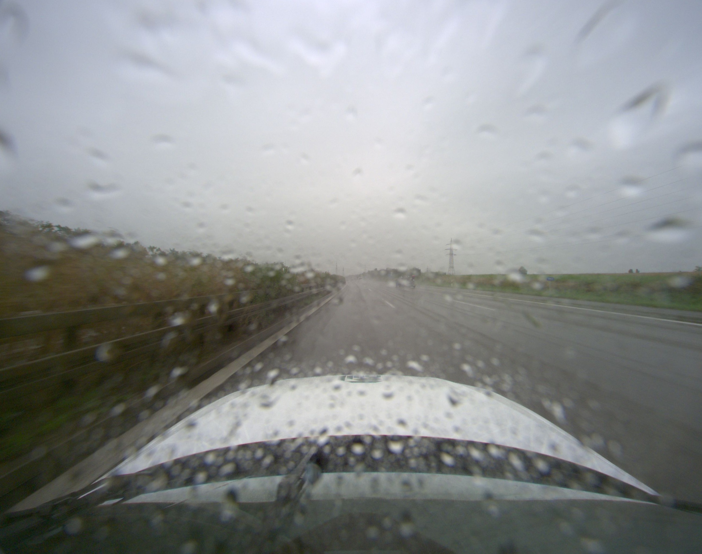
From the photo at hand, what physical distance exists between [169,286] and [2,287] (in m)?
2.94

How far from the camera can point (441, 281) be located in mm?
52838

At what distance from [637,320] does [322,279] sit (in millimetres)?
22486

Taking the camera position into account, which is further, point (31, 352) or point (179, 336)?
point (179, 336)

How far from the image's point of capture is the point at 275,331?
25.8 ft

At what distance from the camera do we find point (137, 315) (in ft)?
13.3

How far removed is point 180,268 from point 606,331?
10.5 meters

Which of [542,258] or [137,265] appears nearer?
[137,265]

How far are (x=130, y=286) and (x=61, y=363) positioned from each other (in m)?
1.82

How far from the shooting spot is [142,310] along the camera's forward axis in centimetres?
412

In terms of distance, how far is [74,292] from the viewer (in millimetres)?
3594

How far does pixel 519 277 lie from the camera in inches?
1186

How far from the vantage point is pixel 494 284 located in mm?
32530

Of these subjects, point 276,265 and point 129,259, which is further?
point 276,265

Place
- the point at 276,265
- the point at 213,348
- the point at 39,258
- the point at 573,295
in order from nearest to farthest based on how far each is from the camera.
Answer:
the point at 39,258 → the point at 213,348 → the point at 276,265 → the point at 573,295

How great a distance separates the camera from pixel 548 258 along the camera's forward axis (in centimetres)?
1997

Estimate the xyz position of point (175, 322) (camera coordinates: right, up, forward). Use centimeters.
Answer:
(-342, -89, 498)

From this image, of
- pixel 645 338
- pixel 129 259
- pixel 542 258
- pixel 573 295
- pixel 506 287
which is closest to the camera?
pixel 129 259

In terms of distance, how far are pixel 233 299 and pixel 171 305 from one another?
2368mm

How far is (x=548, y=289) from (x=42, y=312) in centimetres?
2808

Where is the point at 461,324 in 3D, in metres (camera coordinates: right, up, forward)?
(3.26, -1.51, 8.13)

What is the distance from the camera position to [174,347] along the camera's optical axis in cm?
496

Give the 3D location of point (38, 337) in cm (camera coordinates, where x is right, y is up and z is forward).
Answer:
(-383, -74, 316)
